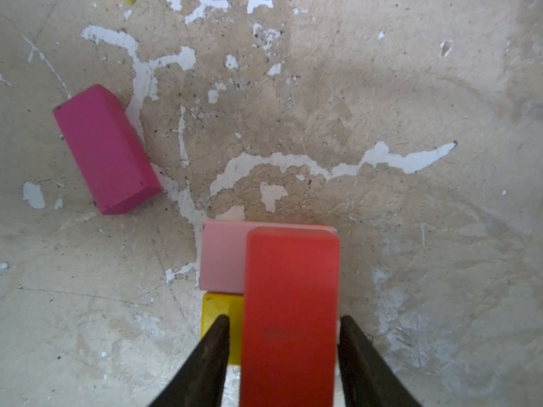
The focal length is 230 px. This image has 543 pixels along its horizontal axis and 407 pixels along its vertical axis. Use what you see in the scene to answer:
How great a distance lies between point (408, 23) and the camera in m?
0.13

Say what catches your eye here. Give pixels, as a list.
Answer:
- red block (289, 299)

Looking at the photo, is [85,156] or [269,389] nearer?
[269,389]

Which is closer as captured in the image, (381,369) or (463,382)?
(381,369)

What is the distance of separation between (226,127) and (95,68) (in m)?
0.09

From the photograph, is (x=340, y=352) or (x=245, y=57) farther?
(x=245, y=57)

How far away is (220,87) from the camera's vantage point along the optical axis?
0.447 feet

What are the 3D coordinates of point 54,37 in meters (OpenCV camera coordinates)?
(-0.131, -0.095, 0.146)

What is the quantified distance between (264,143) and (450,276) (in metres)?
0.13

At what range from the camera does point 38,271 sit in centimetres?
14.2

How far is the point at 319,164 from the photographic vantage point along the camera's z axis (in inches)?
5.13

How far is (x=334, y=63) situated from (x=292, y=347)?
136 mm

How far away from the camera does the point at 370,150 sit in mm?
128

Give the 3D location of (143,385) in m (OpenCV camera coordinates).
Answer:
(-0.072, 0.096, 0.135)

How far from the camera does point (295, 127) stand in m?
0.13

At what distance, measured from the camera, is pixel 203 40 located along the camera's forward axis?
0.14 metres

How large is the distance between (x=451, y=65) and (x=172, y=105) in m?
0.16

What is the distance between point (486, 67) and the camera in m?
0.12
